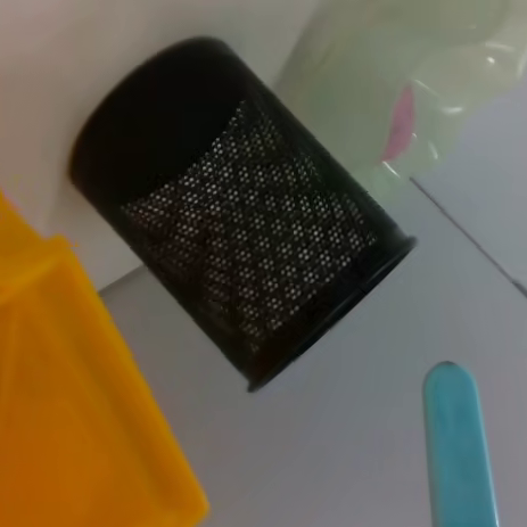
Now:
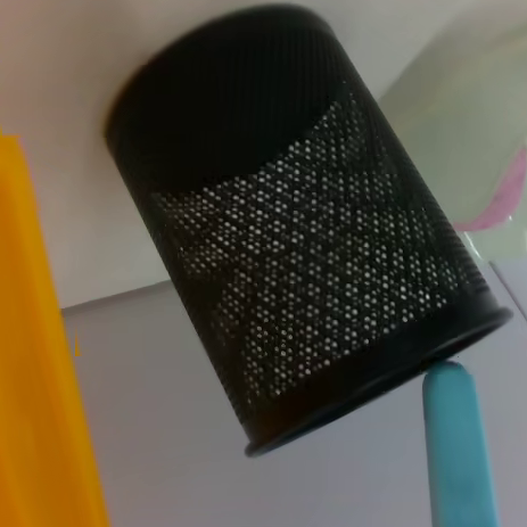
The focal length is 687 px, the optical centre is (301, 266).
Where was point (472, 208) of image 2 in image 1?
[374, 156]
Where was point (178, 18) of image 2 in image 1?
[107, 78]
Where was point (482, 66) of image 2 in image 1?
[355, 30]
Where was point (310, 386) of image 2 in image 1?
[284, 332]
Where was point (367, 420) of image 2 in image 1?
[334, 340]
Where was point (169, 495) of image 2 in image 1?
[189, 442]
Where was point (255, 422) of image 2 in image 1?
[249, 368]
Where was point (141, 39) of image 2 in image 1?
[83, 101]
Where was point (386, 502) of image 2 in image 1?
[366, 400]
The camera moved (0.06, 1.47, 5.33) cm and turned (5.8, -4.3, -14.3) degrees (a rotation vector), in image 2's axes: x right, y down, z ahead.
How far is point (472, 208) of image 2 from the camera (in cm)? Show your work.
Match in image 1: (374, 156)
Lens distortion: small
Without the rotation = (374, 156) rotated by (-5.8, 4.3, 14.3) degrees = (442, 253)
Disparity in y = 253 − 208 = 45 px
Pixels from centre = 253 − 266 = -13 px
Depth = (focal length × move down − pixels from centre × move ahead) ÷ disparity = (687 × 1.47 − (-13) × 5.33) ÷ 45 = (1009.89 − (-69.29)) ÷ 45 = 1079.18 ÷ 45 = 24.0 cm
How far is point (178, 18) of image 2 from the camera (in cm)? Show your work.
Match in image 1: (107, 78)
Lens distortion: small
Without the rotation = (107, 78) rotated by (-5.8, 4.3, 14.3) degrees = (207, 119)
Disparity in y = 119 − 18 = 101 px
Pixels from centre = 119 − 266 = -147 px
Depth = (focal length × move down − pixels from centre × move ahead) ÷ disparity = (687 × 1.47 − (-147) × 5.33) ÷ 101 = (1009.89 − (-783.51)) ÷ 101 = 1793.4 ÷ 101 = 17.8 cm
